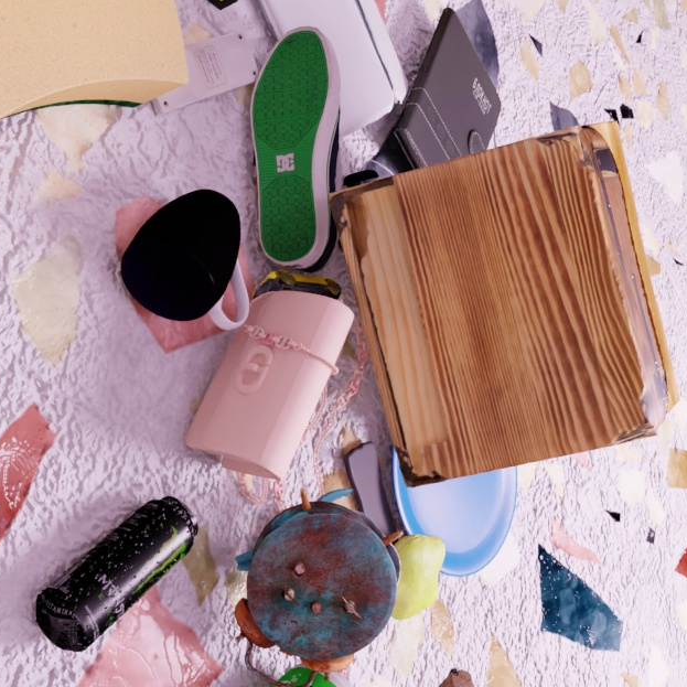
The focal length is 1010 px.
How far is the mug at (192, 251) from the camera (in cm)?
85.2
